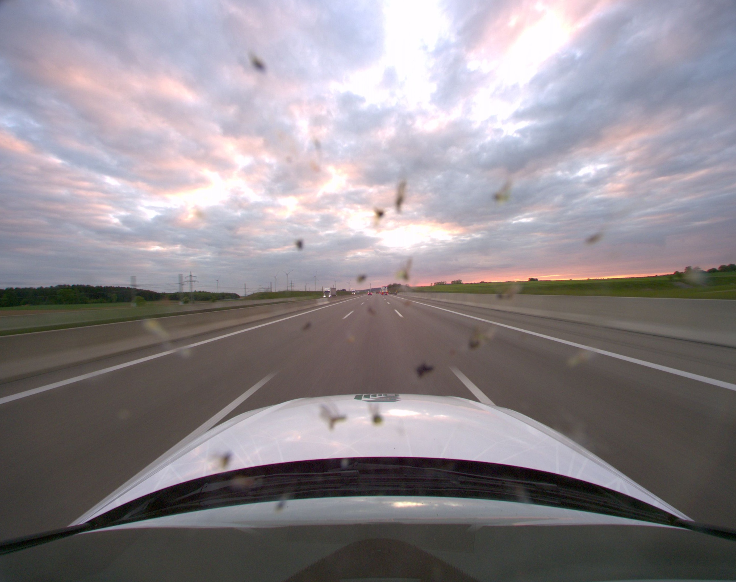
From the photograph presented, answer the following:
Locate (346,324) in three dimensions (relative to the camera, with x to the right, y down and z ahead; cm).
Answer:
(-130, 168, 1340)

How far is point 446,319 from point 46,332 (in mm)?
14244

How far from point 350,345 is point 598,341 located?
701 centimetres

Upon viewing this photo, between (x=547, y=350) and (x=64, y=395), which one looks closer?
(x=64, y=395)

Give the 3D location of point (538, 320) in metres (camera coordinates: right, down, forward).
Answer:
(7.85, 1.47, 13.06)

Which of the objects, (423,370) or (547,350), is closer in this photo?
(423,370)

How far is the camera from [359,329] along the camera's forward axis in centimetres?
1144

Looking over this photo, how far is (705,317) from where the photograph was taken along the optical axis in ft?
24.7

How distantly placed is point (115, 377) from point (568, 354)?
9603mm

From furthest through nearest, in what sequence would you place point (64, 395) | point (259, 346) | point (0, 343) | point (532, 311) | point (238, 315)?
point (532, 311) > point (238, 315) > point (259, 346) > point (0, 343) > point (64, 395)

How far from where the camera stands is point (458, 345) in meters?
7.74

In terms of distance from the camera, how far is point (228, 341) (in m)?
9.12

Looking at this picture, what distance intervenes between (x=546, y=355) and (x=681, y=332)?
525cm

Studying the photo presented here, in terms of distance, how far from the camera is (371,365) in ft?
19.2

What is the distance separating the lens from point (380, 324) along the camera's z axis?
42.5 feet

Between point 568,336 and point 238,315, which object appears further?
point 238,315

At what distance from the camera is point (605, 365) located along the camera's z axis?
5.38 meters

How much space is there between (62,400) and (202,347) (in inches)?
162

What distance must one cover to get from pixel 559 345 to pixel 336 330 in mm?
7601

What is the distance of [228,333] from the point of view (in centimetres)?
1109

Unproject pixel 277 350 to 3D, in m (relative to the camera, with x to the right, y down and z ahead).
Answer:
(-2.65, 1.66, 7.60)

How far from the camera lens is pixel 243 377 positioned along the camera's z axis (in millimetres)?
5121

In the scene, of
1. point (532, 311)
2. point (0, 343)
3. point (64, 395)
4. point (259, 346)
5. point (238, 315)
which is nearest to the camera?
point (64, 395)
